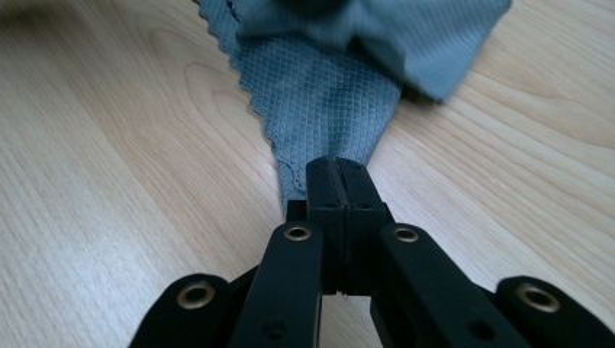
The range from the camera to the spot at x=461, y=52 is 14.4 cm.
The distance between the lens and the spot at x=182, y=222 is 11.1 cm.
The z-distance from the camera to the spot at x=311, y=216 is 7.5 cm.
Between the spot at x=182, y=222 and the spot at x=228, y=208, the distance is 1.7 cm.
The depth of the spot at x=473, y=155 is 13.3 cm.
In camera coordinates, the spot at x=550, y=277 has a depth of 11.1 cm.
Relative to the camera, the spot at x=417, y=205 sits at a depth of 12.1 cm.
Seen from the camera, the spot at x=228, y=208 lies at a depth of 11.5 cm.
